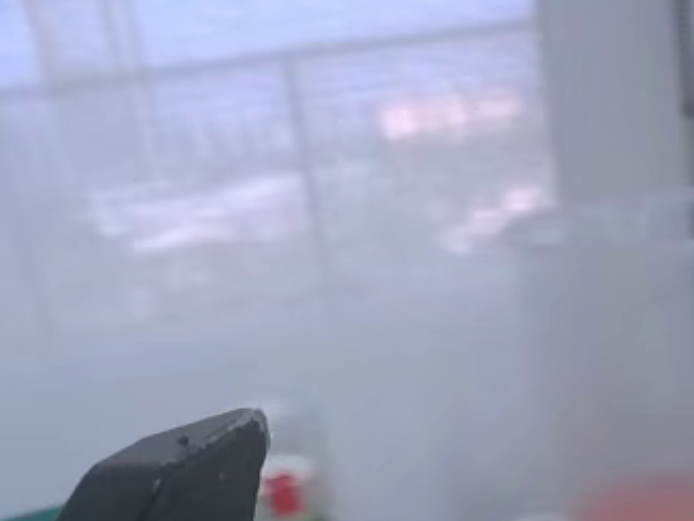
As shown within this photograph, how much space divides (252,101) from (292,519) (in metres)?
0.350

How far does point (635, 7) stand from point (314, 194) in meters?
0.269

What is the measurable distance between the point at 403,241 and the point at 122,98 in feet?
0.681

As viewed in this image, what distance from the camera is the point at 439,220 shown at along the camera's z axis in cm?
61.3

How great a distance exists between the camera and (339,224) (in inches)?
23.98

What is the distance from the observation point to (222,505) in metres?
0.086

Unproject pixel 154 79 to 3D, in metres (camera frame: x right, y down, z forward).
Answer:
(-0.123, -0.117, 0.588)

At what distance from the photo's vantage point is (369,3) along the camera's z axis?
1.949ft

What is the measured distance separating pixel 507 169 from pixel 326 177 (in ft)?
0.428

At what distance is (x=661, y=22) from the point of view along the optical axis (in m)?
0.607

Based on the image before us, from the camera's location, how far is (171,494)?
2.98 inches

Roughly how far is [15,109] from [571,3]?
0.379 m

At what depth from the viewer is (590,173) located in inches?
24.15

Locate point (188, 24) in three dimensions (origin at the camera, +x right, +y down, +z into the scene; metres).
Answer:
(-0.101, -0.152, 0.586)

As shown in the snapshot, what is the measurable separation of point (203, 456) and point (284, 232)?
0.525 m

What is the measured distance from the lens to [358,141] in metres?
0.605

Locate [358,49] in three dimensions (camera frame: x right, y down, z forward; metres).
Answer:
(0.010, -0.143, 0.598)

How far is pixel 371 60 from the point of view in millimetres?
599
